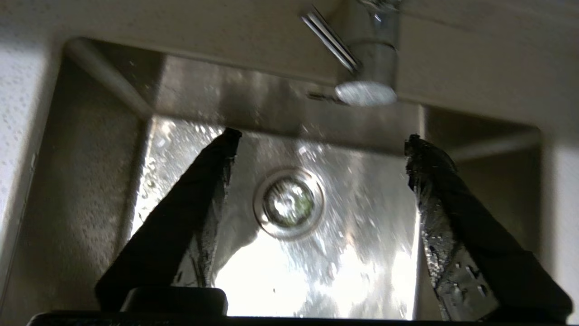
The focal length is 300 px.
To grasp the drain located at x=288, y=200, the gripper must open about 120 millimeters.
